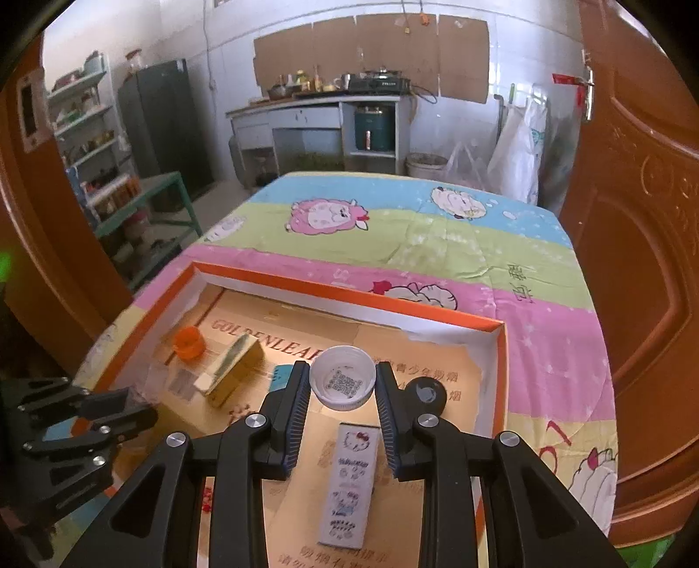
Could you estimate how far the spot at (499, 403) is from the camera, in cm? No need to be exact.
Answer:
The distance between the lens and the spot at (499, 403) is 14 cm.
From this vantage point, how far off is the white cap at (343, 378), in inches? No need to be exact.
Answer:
In camera coordinates, the white cap at (343, 378) has a depth of 5 in.
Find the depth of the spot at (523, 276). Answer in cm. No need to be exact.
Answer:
The spot at (523, 276) is at a depth of 25 cm.
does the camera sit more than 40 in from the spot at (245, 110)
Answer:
yes
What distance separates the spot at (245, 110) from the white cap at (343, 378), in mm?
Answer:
From the spot at (245, 110) to the white cap at (343, 378) it is 1939 mm.
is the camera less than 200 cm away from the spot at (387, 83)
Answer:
yes
